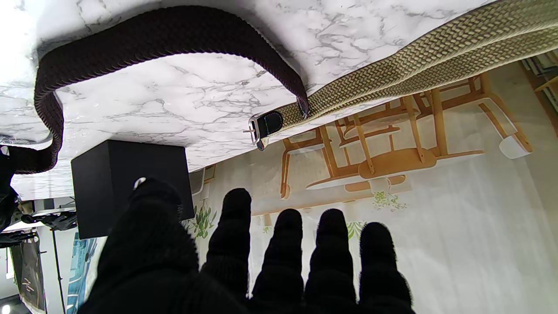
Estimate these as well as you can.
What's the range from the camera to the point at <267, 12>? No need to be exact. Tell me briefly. The camera is 173 mm from the point at <267, 12>.
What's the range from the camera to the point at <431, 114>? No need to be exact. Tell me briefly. The camera is 583 mm from the point at <431, 114>.
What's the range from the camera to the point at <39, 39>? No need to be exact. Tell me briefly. The camera is 156 mm from the point at <39, 39>.
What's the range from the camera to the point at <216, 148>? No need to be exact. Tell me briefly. The camera is 544 mm from the point at <216, 148>.
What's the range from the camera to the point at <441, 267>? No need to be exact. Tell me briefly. The camera is 531 mm from the point at <441, 267>.
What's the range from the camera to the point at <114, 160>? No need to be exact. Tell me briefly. The camera is 377 mm from the point at <114, 160>.
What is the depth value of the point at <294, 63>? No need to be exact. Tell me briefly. It's about 247 mm away.
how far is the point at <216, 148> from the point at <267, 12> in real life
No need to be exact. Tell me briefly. ~398 mm
